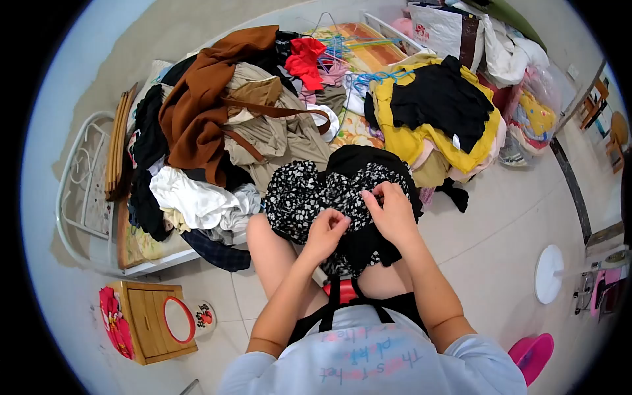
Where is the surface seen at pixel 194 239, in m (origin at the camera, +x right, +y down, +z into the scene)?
(-0.455, 0.136, 0.557)

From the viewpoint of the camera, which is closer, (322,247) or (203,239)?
(322,247)

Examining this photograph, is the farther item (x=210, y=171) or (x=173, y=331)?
(x=173, y=331)

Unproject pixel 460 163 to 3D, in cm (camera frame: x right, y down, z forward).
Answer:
(38.5, -10.4, 50.5)

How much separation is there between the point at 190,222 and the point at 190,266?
30.53 inches

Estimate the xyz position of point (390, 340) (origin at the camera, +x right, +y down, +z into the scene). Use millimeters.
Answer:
(87, 206, 232)

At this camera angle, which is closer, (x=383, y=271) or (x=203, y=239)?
(x=383, y=271)

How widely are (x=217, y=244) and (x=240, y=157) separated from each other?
1.084 feet

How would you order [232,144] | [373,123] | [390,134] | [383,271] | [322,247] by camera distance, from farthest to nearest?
[373,123]
[390,134]
[232,144]
[383,271]
[322,247]

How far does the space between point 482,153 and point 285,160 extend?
24.48 inches

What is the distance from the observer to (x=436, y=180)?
0.625 metres

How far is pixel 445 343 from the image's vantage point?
9.32 inches

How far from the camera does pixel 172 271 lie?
0.976 meters

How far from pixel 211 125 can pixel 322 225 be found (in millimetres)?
392

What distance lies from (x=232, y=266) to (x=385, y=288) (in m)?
0.608

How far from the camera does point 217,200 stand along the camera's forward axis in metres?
0.511

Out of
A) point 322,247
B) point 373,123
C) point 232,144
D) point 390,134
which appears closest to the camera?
point 322,247

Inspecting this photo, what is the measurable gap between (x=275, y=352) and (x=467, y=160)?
688 millimetres

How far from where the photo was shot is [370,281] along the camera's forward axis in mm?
449

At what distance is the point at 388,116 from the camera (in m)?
0.564

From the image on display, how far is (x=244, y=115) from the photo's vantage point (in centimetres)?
48.4

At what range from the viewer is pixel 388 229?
1.080ft

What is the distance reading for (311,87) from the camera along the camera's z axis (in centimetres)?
60.8
